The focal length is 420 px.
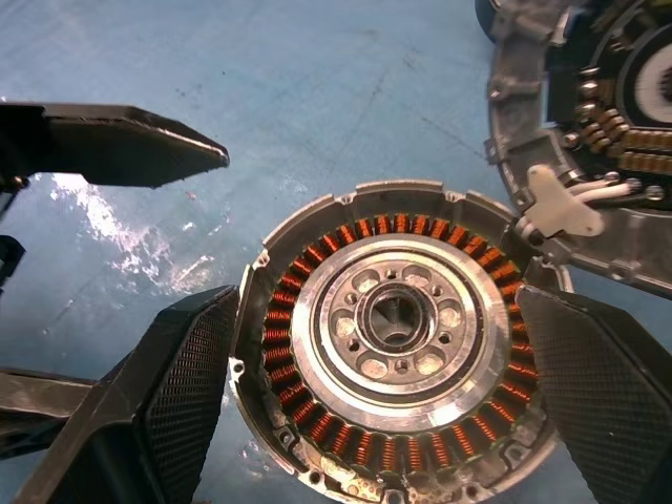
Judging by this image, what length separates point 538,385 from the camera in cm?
10.6

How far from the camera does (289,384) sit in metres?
0.118

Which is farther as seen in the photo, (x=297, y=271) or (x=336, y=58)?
(x=336, y=58)

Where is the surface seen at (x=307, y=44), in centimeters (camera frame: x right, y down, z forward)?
(-1.3, -13.1, 25.9)

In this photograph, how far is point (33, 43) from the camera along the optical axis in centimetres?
31.5

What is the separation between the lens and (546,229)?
0.385 feet

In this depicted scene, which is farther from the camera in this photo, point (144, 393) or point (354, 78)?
point (354, 78)

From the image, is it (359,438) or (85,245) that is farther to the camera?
(85,245)

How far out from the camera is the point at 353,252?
13.6 centimetres

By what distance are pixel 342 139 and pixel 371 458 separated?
15.1 centimetres

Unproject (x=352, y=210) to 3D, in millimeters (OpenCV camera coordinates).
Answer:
(8, -14, 145)

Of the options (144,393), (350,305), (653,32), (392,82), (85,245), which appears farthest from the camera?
(392,82)

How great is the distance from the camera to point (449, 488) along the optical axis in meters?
0.099

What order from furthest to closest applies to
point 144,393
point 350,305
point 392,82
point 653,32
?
point 392,82 → point 350,305 → point 653,32 → point 144,393

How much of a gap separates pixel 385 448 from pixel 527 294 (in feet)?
0.173

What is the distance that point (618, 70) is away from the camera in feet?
0.315

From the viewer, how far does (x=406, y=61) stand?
0.235 metres

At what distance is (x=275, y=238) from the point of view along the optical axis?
13.8 cm

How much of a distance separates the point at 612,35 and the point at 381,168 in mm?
109

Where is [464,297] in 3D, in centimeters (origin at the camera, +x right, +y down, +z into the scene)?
(4.0, 1.4, 12.0)

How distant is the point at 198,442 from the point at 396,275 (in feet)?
0.244

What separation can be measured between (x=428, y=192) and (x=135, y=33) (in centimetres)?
27.9

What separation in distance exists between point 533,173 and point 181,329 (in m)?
0.102
